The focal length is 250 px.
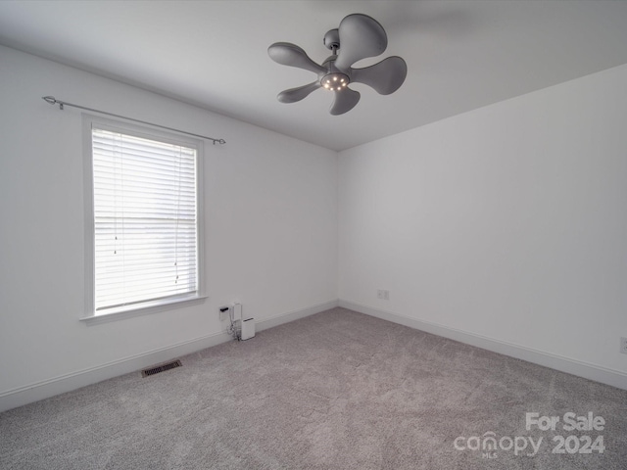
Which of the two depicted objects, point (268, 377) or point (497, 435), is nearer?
point (497, 435)

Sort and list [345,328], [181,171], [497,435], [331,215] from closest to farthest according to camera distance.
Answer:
[497,435]
[181,171]
[345,328]
[331,215]

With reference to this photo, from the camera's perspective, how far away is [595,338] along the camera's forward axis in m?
2.14

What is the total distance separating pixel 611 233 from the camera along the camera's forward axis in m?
2.07

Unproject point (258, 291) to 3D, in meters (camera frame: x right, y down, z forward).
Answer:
(-0.71, 0.73, 3.25)

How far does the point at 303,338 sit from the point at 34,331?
2.34m

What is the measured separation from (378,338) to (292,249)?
5.31 ft

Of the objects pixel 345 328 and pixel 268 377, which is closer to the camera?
pixel 268 377

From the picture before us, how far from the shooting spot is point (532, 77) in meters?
2.16

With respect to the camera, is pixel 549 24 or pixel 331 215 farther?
pixel 331 215

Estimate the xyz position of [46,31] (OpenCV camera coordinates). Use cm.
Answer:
(-176, -134, 166)

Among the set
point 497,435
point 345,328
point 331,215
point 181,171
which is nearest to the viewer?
point 497,435

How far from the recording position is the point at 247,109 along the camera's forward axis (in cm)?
274

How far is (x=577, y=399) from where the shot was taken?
189 centimetres

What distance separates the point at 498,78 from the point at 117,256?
368 cm

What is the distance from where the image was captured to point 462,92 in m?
2.40

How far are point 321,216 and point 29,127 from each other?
10.3ft

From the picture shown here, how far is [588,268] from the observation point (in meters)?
2.17

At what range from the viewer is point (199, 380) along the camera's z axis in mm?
2193

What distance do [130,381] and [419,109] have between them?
3.83 metres

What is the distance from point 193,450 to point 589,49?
3763 millimetres

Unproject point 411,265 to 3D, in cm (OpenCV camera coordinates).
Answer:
(131, 41, 335)

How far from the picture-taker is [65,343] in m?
2.03
